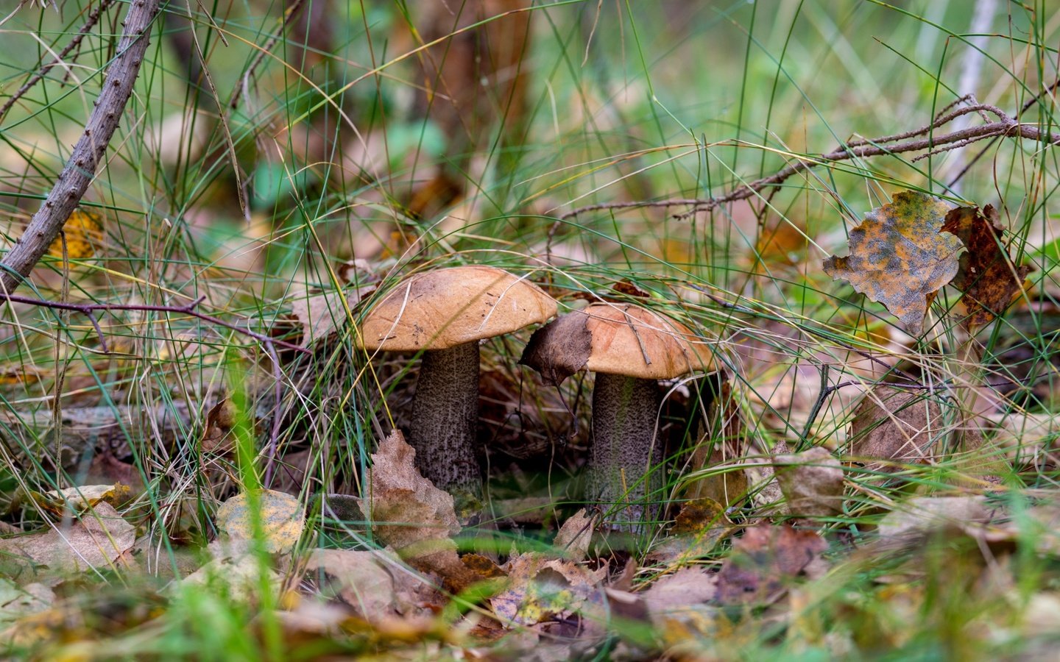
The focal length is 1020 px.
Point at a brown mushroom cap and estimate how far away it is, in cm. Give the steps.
Pixel: (454, 308)
Endpoints: (363, 325), (551, 298)
Apparent size = sqrt((551 - 363)^2 + (325 - 298)^2) = 190 px
Actual size: about 7.5 cm
Distance from the camera = focal length * actual size / apparent size = 1020 * 7.5 / 190 = 40.3 cm
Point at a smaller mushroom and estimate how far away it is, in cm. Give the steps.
Pixel: (452, 355)
Endpoints: (433, 482), (467, 266)
Apparent size = sqrt((467 - 433)^2 + (482 - 266)^2) = 219 px
Actual size: about 8.8 cm
Distance from the camera = focal length * actual size / apparent size = 1020 * 8.8 / 219 = 41.0 cm
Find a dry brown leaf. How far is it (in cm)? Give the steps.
Pixel: (414, 513)
Endpoints: (380, 443), (456, 589)
Apparent size = sqrt((456 - 380)^2 + (589 - 443)^2) = 165 px
Actual size: about 6.2 cm
Distance from the camera = focal length * actual size / apparent size = 1020 * 6.2 / 165 = 38.3 cm
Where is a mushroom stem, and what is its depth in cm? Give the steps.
Pixel: (623, 444)
Endpoints: (623, 376), (623, 527)
Apparent size = 527 - 376 = 151 px
Actual size: about 6.6 cm
Distance from the camera = focal length * actual size / apparent size = 1020 * 6.6 / 151 = 44.6 cm
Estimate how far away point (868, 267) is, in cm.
41.6
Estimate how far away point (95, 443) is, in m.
0.477
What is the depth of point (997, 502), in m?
0.335
